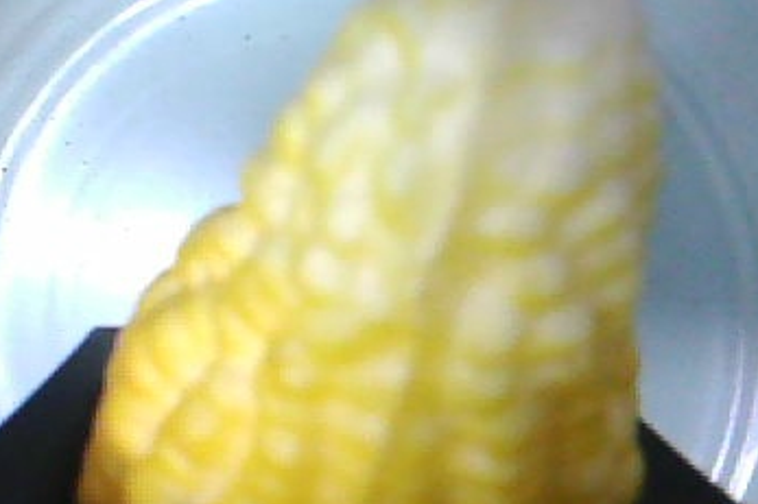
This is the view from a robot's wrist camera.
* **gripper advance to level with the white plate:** 9.7 cm
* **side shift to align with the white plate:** Left: 4.9 cm
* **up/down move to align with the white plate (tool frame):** Up: 0.5 cm
